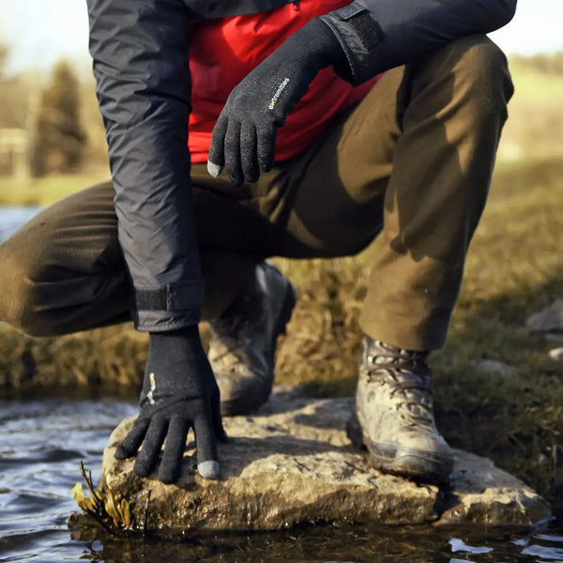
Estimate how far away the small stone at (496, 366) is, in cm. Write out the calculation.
Edges: (476, 363), (515, 371)
Actual size ≈ 15.8 cm
Size in the image = √((515 - 476)² + (371 - 363)²) = 40 px
Focal length ≈ 820 px
Distance from the camera = focal length × actual size / size in the image = 820 × 15.8 / 40 = 323.9 cm
